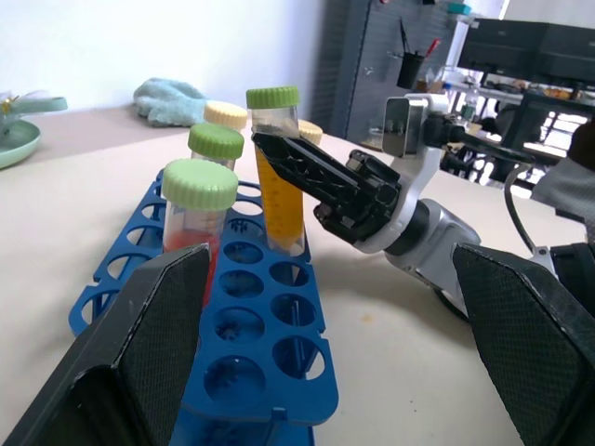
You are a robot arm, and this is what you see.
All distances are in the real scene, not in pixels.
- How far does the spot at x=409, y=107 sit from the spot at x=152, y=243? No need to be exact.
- Approximately 8 in.
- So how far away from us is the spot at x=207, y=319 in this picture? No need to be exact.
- Approximately 8 in.
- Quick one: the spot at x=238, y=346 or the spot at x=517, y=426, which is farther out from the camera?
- The spot at x=238, y=346.
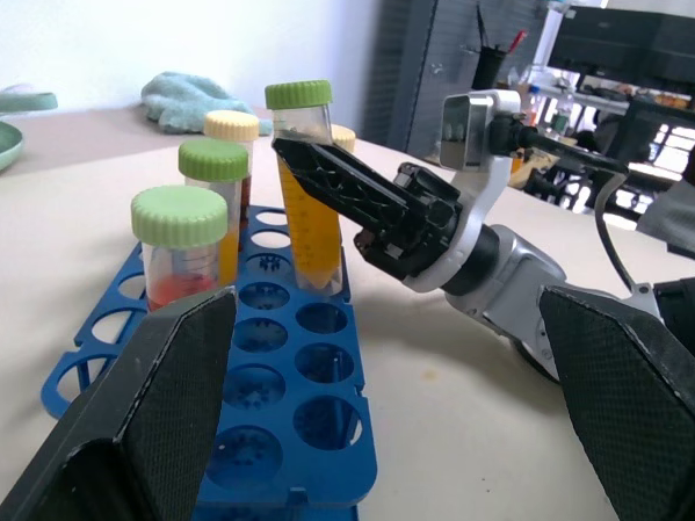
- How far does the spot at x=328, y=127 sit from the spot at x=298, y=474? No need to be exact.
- Approximately 6 in.
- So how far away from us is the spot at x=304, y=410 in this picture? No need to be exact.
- Approximately 7 in.
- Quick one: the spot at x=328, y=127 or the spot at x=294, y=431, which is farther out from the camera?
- The spot at x=328, y=127.
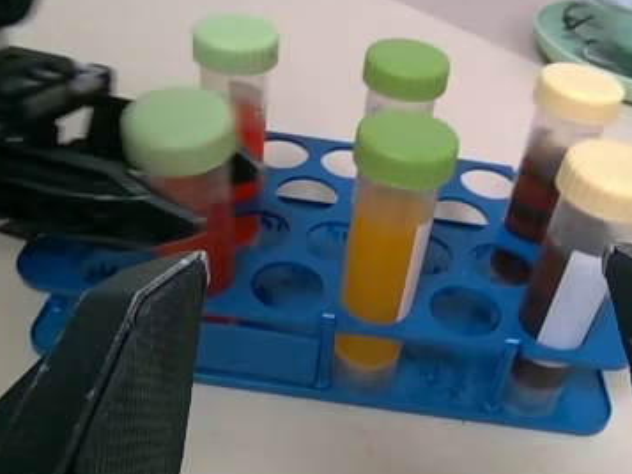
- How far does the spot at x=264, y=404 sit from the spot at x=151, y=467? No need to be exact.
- Approximately 8 in.
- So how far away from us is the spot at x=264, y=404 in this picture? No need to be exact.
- Approximately 11 in.
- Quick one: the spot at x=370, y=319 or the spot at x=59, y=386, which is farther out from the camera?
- The spot at x=370, y=319.
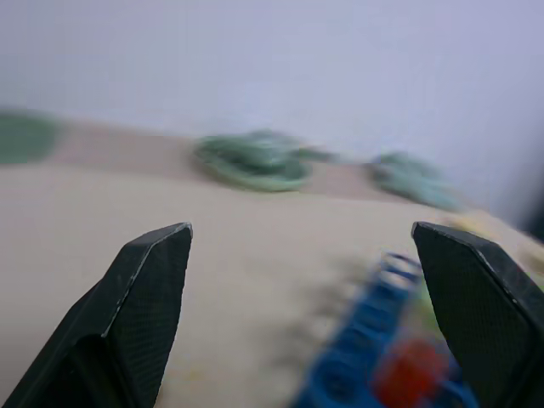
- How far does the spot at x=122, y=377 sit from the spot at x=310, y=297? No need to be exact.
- Approximately 11 in.
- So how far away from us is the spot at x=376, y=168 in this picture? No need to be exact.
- Approximately 27 in.
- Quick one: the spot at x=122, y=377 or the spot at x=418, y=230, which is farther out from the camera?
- The spot at x=418, y=230.
